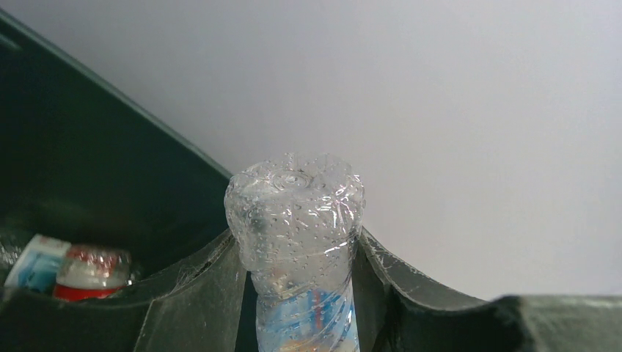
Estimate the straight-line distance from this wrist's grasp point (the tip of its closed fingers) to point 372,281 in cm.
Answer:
6.5

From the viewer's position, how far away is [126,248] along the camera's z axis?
412mm

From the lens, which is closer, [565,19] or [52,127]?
[52,127]

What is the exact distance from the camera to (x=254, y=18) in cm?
30.8

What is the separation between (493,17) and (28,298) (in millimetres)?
401

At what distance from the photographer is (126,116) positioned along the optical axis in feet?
0.957

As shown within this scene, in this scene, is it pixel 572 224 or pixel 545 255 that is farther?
pixel 545 255

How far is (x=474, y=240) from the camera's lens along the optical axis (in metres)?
0.566

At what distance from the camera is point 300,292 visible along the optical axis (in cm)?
13.5

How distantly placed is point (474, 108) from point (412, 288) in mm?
372

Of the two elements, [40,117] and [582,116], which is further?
[582,116]

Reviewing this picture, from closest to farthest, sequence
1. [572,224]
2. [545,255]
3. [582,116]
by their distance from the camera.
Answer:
[582,116], [572,224], [545,255]

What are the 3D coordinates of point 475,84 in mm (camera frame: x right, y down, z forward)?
(187, -111, 367)

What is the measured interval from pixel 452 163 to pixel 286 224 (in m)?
0.380

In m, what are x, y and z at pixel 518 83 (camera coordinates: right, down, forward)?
(0.239, -0.113, 0.369)

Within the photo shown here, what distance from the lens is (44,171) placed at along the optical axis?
0.316 metres

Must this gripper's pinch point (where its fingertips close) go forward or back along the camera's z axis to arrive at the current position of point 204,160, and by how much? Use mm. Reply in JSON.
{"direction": "forward", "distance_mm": 193}

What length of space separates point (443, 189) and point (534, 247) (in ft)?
0.931

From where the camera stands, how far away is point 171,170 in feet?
1.125

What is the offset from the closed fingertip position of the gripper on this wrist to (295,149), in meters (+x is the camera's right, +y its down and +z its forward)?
(-0.017, -0.062, 0.255)

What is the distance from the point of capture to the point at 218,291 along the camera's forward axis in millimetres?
90

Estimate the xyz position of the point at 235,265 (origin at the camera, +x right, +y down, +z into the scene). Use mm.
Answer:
(-28, 30, 110)

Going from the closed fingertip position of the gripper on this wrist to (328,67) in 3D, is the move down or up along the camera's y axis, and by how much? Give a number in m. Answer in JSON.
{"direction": "up", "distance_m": 0.145}

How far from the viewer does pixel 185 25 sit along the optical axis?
1.007 feet

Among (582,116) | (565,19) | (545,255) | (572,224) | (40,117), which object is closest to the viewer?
(40,117)

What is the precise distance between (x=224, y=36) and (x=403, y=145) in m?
0.249

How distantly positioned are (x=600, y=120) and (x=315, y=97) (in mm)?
378
